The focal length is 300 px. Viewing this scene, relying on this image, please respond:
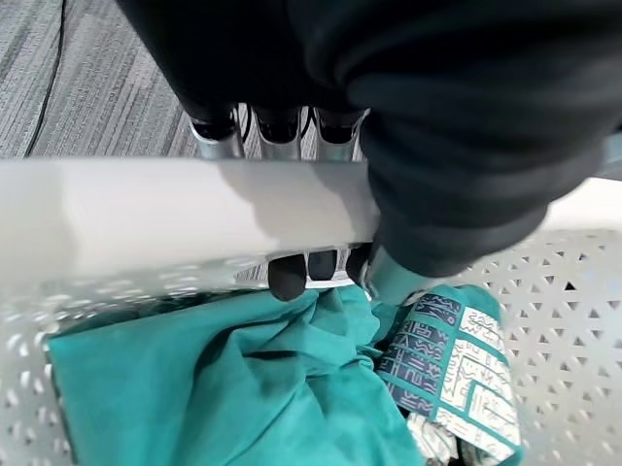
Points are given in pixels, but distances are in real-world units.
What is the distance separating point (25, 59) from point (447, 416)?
0.812m

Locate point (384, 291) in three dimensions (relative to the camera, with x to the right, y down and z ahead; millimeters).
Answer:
(22, 13, 99)

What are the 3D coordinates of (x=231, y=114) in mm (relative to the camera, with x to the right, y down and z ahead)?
(-27, -44, 97)

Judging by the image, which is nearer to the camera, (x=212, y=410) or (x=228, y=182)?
(x=228, y=182)

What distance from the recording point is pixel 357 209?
81mm

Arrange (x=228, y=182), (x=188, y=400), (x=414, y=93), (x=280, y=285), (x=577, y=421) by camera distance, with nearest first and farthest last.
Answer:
(x=414, y=93), (x=228, y=182), (x=280, y=285), (x=188, y=400), (x=577, y=421)

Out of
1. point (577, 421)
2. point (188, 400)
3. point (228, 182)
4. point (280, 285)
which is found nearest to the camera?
point (228, 182)

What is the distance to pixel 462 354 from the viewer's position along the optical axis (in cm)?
19.3

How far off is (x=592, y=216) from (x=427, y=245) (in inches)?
4.23

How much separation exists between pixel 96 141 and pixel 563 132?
700mm

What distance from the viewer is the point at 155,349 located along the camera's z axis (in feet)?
0.438

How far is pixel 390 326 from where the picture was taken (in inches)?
8.20

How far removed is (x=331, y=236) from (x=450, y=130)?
43 millimetres

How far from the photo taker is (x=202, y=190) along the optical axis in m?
0.069

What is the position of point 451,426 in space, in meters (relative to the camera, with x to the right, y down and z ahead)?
(0.077, 0.100, 0.173)

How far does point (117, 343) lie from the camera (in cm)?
13.0

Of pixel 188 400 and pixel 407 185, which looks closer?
pixel 407 185

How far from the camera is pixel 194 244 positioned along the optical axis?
72 millimetres

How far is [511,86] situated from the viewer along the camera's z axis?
0.038 meters

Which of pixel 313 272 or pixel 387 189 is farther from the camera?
pixel 313 272

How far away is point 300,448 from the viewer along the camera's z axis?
0.130m

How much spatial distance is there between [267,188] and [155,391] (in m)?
0.111
